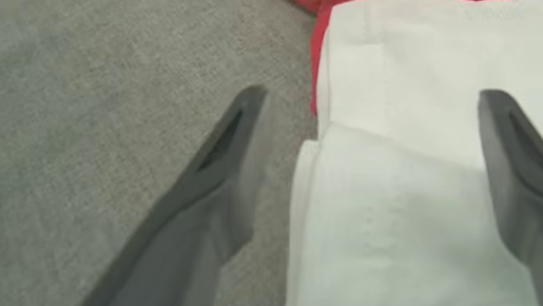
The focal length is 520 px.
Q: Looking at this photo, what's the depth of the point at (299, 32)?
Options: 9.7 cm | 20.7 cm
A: 20.7 cm
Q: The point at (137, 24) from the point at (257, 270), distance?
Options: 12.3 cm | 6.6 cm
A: 12.3 cm
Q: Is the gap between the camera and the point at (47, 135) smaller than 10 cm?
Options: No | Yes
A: No
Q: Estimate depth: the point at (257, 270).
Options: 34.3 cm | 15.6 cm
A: 15.6 cm
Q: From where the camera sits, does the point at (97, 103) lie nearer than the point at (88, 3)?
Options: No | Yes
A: Yes
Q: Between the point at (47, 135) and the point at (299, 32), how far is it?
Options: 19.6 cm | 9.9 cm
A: 9.9 cm
